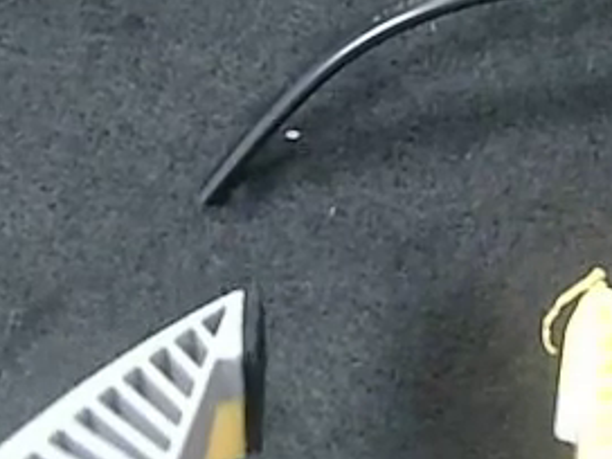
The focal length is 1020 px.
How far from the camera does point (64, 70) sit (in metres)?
0.170

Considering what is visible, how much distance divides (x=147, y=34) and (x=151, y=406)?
0.252ft

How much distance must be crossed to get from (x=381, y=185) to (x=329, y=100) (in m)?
0.016

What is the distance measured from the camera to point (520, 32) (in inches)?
6.11

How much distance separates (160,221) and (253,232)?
0.050ft

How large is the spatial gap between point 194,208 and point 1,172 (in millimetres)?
34

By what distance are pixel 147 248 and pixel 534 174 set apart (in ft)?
0.199

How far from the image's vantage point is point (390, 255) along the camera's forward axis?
0.503 ft

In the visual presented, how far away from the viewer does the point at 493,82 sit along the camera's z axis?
0.508 feet

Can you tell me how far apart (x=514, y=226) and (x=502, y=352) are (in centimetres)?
1.8

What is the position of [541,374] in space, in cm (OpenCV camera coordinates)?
(3.3, 2.0, 14.6)

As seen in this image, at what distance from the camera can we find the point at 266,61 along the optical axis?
0.535 ft

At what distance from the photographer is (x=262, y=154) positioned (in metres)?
0.160

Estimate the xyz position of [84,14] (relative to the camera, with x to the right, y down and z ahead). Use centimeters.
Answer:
(-3.8, -3.6, 17.1)

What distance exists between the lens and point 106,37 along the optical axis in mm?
170

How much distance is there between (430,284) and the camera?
151 mm

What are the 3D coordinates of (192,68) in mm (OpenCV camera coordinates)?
(-19, -26, 165)

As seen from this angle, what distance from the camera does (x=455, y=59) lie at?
6.17 inches
